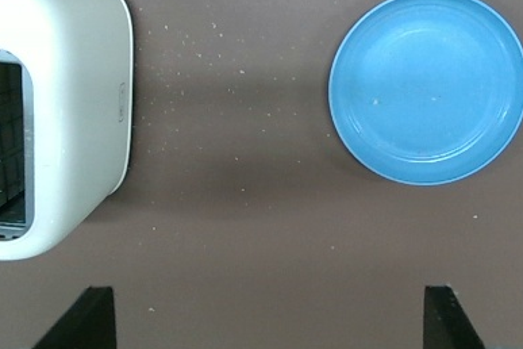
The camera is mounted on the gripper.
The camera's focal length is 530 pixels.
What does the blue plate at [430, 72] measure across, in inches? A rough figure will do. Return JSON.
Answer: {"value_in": 8}
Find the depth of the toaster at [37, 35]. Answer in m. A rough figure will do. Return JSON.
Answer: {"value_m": 0.37}
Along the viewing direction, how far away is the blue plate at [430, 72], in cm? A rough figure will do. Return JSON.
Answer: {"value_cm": 53}
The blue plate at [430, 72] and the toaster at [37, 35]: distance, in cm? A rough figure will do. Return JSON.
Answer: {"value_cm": 36}
